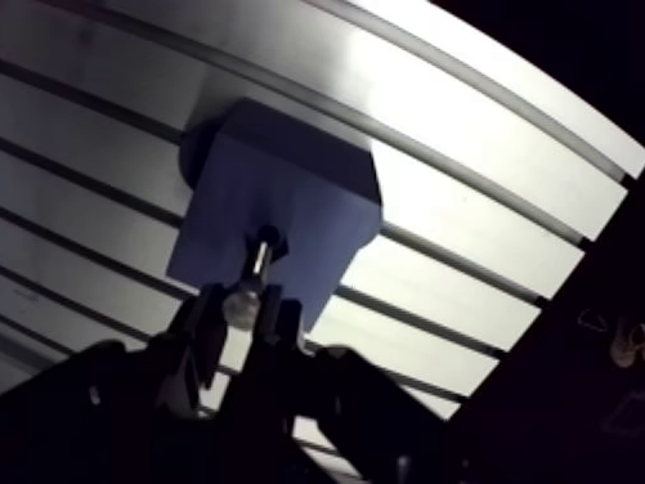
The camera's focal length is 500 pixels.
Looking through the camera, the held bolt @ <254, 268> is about 19 cm away.
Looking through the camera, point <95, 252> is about 31 cm away.
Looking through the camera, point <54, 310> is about 32 cm away.
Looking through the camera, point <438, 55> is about 24 cm away.
